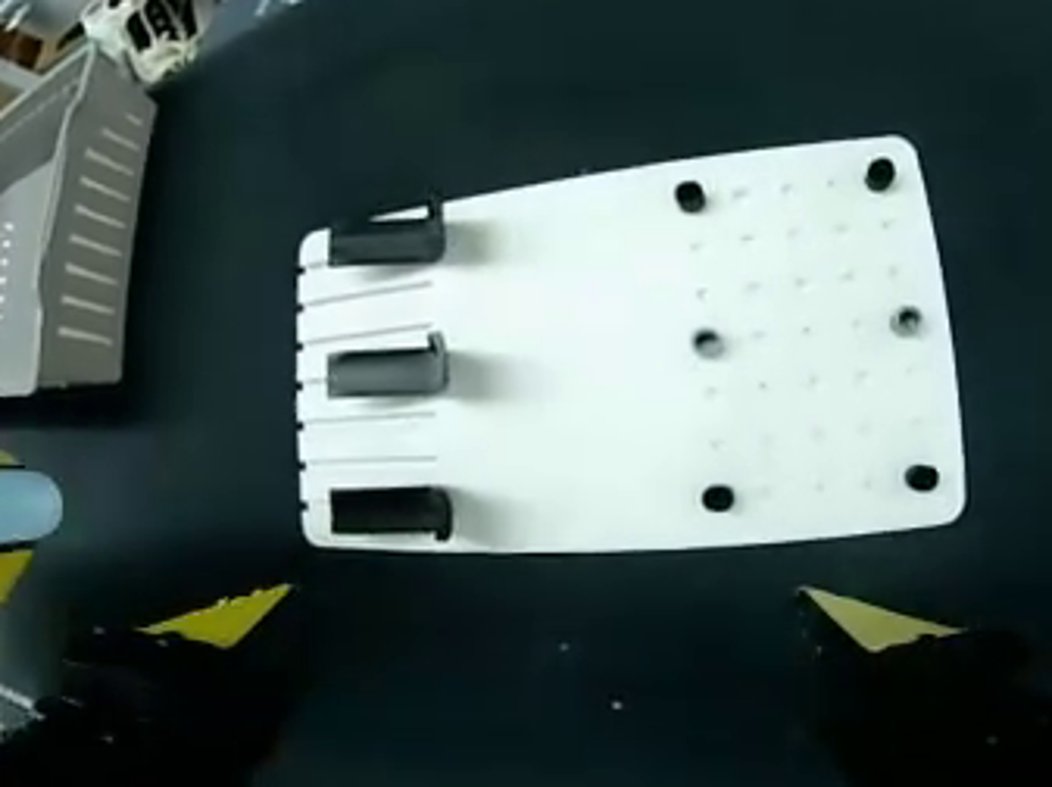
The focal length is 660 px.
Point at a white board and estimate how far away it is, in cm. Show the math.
Position in the image: (582, 429)
Endpoints: (605, 175), (639, 549)
Apparent size = √((639 − 605)² + (549 − 175)²) = 376 px
True size ≈ 15.8 cm
Distance from the camera = focal length × true size ÷ apparent size = 660 × 15.8 ÷ 376 = 27.7 cm
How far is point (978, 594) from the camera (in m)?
0.213
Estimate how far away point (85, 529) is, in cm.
38.3
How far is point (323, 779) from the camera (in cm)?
29.7
